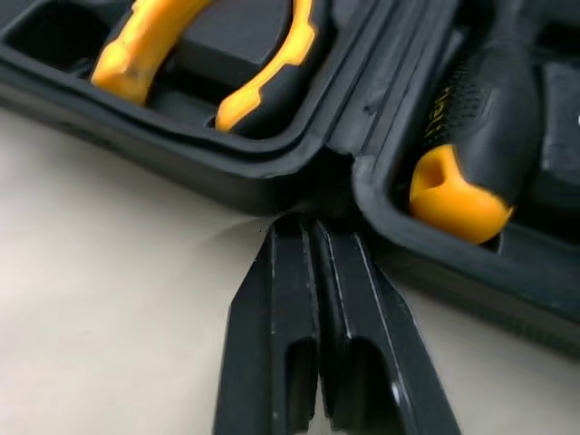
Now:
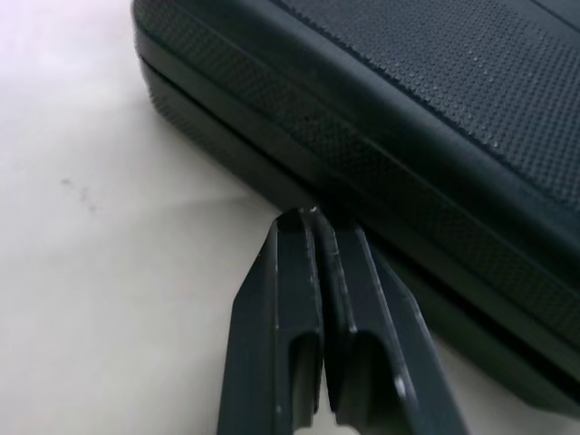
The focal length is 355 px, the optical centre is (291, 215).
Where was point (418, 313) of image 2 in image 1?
on the gripper
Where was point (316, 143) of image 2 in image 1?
moved
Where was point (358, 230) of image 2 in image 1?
on the gripper
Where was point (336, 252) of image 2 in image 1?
on the gripper
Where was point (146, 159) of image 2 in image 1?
hidden
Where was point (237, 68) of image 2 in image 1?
moved
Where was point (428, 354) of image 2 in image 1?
on the gripper
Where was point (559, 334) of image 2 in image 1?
on the gripper
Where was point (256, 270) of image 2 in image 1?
on the gripper
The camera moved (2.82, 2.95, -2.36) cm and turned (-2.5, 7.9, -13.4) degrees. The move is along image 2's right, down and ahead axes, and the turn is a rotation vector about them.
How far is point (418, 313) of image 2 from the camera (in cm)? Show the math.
In image 1: it moves with the camera, so can't triangulate
Depth by eye ~ 6.0 cm
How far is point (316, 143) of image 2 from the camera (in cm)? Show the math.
In image 1: it moved, so can't triangulate
Depth by eye ~ 8.4 cm
